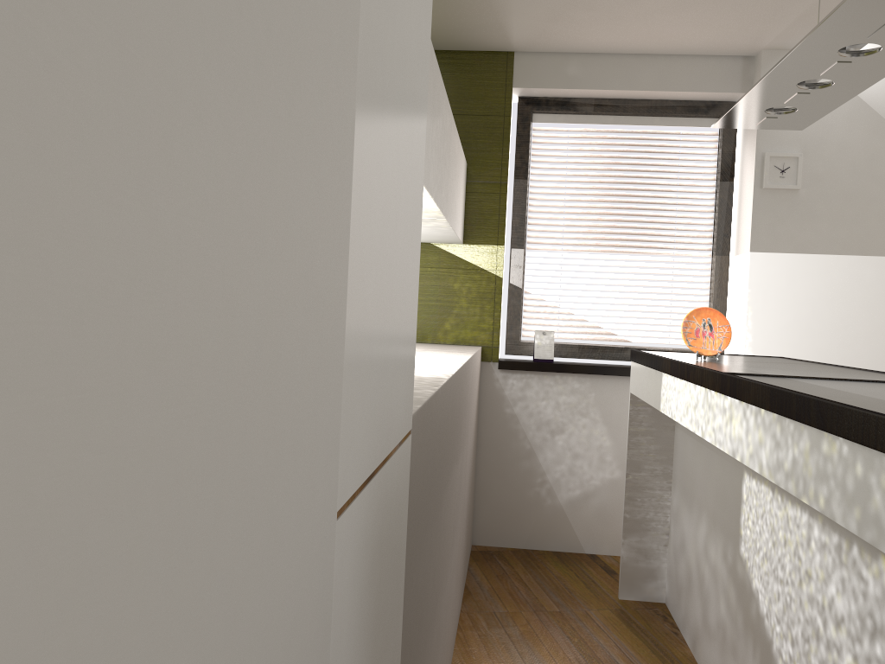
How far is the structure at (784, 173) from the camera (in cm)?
387.5
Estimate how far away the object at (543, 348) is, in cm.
414.0
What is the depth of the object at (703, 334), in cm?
277.8
